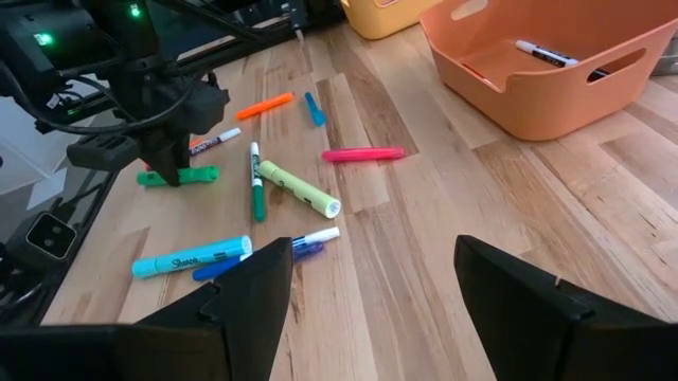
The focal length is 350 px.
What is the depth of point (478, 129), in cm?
34.3
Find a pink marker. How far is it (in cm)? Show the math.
Pixel: (362, 155)
Edges: (322, 156), (406, 152)
Apparent size = sqrt((406 - 322)^2 + (156 - 152)^2) = 84 px
Real size: about 9.0 cm
Depth = focal length * real size / apparent size = 350 * 9.0 / 84 = 37.5 cm
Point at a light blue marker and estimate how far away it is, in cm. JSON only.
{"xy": [192, 259], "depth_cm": 31.5}
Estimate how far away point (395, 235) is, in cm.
28.4
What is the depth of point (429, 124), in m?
0.372
